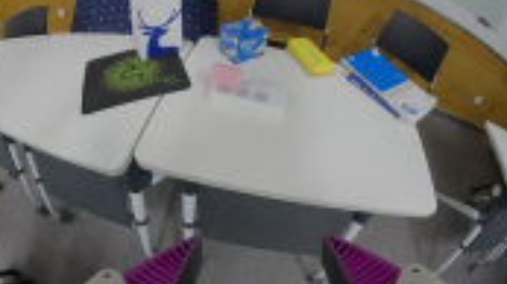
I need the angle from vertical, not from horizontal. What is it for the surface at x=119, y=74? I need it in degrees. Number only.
89
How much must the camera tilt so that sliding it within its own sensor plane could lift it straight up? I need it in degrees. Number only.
52
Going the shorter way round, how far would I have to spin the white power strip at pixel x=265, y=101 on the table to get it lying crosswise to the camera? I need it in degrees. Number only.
3
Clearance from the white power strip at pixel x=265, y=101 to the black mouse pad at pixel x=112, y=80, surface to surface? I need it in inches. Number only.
3
